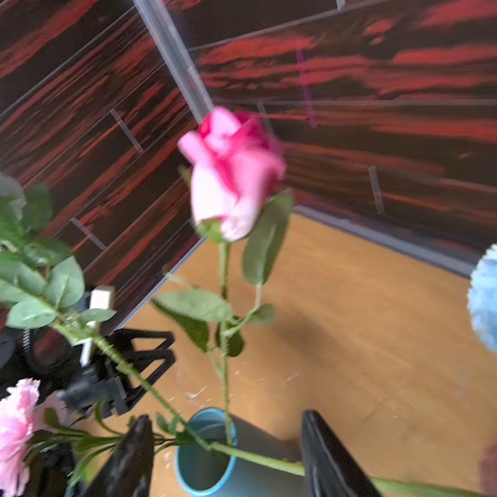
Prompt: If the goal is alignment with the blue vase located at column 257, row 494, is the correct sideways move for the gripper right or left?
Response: Right

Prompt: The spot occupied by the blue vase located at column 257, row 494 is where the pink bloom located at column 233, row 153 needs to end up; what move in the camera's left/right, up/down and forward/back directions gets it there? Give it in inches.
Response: 1.2 inches to the right, then 10.3 inches down, then 6.3 inches forward

